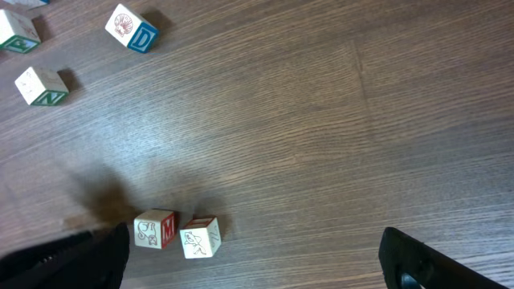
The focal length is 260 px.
**Question:** Suppose you trimmed away the right half of the picture. Would most of the pale wooden cube at column 131, row 29 remain?
**Answer:** yes

**Question:** Copying the photo's arrangement of the pale wooden cube at column 131, row 29 and the green-faced cube at column 42, row 87 onto a shelf, which side would the green-faced cube at column 42, row 87 occupy, left or right?
**Answer:** left

**Question:** If a curtain were drawn across the photo starting from the left edge, would the green-faced cube at column 42, row 87 be hidden before the centre is?
**Answer:** yes

